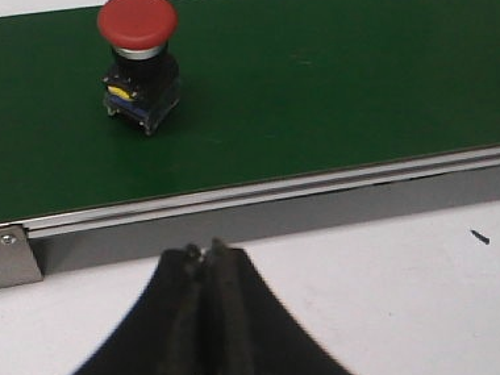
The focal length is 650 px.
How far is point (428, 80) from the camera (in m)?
0.40
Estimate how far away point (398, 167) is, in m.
0.36
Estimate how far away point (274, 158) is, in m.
0.36
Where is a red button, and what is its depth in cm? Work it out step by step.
Location: (138, 20)
Endpoints: (98, 20), (176, 20)
Span in pixels = 176 - 98 = 78 px
Actual span ≈ 3.9 cm
Depth = focal length · actual span / span in pixels = 650 · 3.9 / 78 = 32.5 cm
